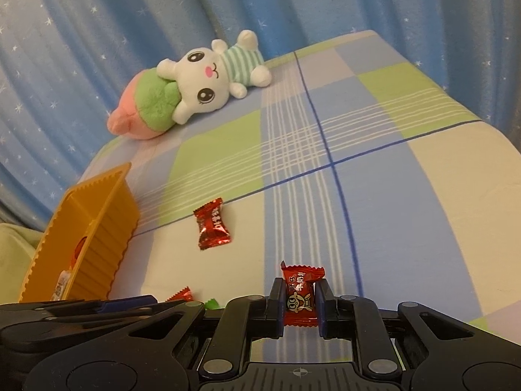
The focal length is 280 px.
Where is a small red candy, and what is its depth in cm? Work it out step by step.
Pixel: (301, 291)
Opposite edges: (294, 325), (303, 265)
Apparent size = √((303 - 294)² + (325 - 265)²) = 61 px
Real size ≈ 3.2 cm
Depth = focal length · real size / apparent size = 280 · 3.2 / 61 = 14.7 cm
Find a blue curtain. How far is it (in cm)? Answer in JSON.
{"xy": [337, 3], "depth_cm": 48.0}
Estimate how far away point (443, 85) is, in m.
0.700
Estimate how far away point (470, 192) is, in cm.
19.3
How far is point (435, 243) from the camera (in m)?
0.182
